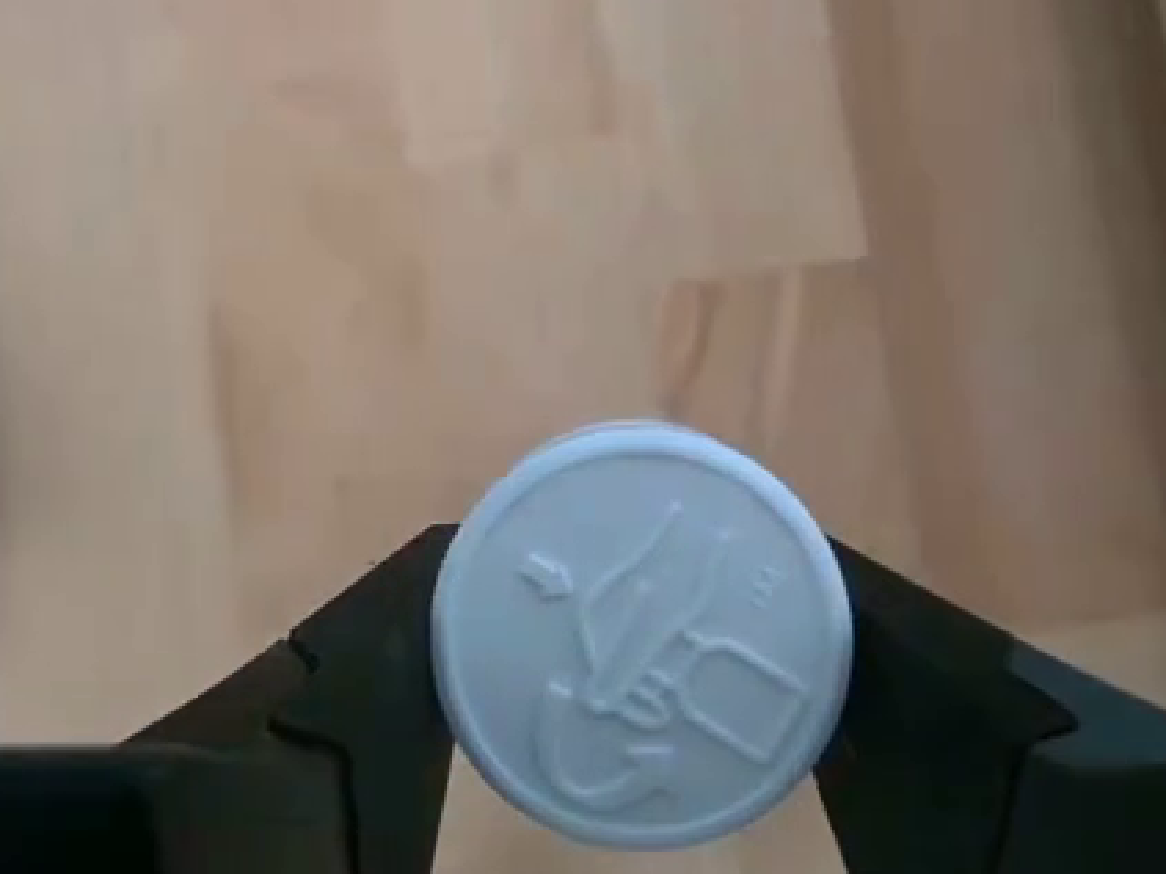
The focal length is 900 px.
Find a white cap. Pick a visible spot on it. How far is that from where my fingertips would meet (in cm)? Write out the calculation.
Where the fingertips would meet: at (632, 563), depth ≈ 10.9 cm
White cap: at (640, 621), depth ≈ 8.0 cm
Forward = object depth − fingertip depth = 8.0 − 10.9 = -2.9 cm
Right of the fingertips ≈ -0.2 cm
Down from the fingertips ≈ 0.0 cm
Distance = √(forward² + right² + down²) = √((-2.9)² + (-0.2)² + 0.0²) = 2.9 cm
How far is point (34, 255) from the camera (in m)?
0.192
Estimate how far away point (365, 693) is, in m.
0.066
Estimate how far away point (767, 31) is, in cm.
18.5
